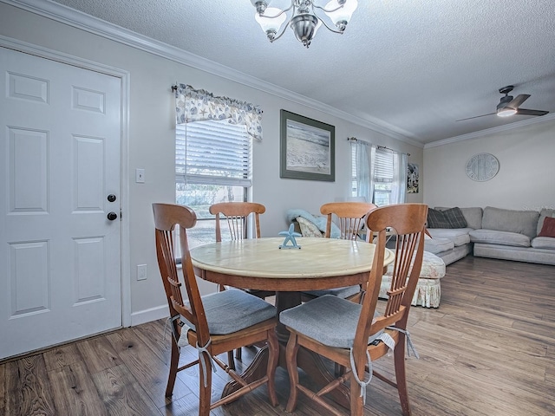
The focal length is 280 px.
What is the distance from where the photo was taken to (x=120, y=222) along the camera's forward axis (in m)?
2.23

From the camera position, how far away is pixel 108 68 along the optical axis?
2.14 metres

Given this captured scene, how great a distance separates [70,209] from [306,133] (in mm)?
2723

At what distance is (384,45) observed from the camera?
243cm

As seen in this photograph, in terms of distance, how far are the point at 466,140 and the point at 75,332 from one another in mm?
7171

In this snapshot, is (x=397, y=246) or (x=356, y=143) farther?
(x=356, y=143)

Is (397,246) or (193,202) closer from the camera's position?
(397,246)

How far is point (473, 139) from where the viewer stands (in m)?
5.88

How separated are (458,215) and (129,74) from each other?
6.07 m

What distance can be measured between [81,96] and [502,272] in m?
5.32

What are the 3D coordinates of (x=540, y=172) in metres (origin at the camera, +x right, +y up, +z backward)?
(4.80, 0.64, -5.10)

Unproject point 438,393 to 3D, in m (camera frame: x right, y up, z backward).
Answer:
(0.85, -0.98, -1.47)

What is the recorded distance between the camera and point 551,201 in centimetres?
499

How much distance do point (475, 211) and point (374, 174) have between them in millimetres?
2473

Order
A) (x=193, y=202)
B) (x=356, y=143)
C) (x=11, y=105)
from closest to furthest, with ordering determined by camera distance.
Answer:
(x=11, y=105) < (x=193, y=202) < (x=356, y=143)

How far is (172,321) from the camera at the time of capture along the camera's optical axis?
1.39 meters

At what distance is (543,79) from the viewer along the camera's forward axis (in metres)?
3.18

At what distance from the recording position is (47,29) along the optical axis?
1.91 m

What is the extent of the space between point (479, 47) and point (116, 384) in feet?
12.2

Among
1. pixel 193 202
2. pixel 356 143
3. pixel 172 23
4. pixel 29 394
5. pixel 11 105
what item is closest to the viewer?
pixel 29 394

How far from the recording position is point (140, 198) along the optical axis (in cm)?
232

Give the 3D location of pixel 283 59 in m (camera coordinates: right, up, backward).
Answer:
(0.05, 1.42, -2.66)

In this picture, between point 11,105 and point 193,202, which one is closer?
point 11,105
